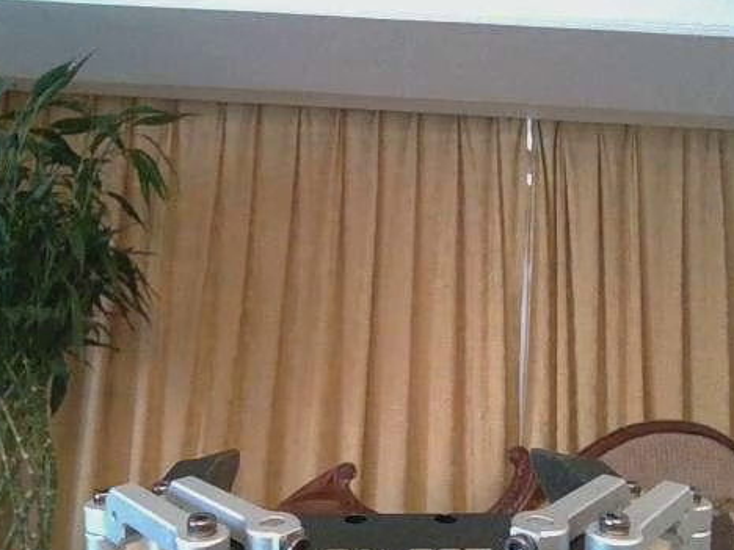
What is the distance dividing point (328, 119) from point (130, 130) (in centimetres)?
83.2

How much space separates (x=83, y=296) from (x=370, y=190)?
4.123ft

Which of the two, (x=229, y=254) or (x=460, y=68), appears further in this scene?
(x=229, y=254)

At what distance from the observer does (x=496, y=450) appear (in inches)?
94.96

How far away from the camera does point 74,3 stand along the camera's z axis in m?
1.914

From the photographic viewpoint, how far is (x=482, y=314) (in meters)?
2.541

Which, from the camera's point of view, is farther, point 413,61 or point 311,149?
point 311,149

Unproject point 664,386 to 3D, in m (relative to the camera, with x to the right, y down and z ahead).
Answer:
(1.234, 0.464, 2.551)

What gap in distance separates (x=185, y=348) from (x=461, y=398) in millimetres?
1137

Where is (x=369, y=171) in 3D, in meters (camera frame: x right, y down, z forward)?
(0.009, -0.435, 2.657)

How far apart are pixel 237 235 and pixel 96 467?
3.552 ft

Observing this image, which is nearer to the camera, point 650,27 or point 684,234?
point 650,27

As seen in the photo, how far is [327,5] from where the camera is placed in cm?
192.5

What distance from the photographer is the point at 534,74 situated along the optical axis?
224.8 centimetres

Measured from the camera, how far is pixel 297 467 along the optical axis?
2397mm

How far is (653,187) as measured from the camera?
8.933 feet

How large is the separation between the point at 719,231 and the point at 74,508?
9.280 ft

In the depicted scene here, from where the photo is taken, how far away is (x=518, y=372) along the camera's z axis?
2496 mm

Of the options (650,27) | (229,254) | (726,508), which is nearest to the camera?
(726,508)

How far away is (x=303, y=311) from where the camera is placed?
2526mm

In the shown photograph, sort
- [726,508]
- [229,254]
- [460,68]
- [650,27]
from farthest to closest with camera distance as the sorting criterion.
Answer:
[229,254]
[460,68]
[650,27]
[726,508]

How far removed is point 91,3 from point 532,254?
183.4 cm

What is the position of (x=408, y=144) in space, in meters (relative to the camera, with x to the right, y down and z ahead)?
(0.176, -0.553, 2.688)
